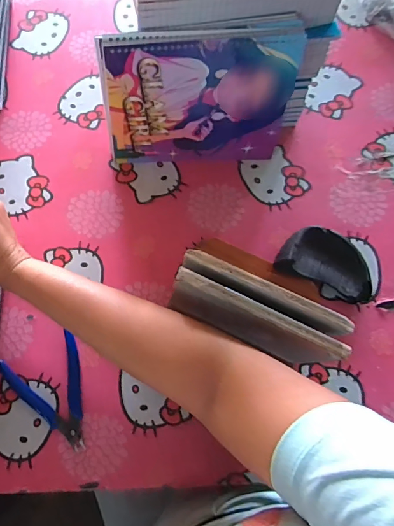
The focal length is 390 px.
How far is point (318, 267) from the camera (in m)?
0.416
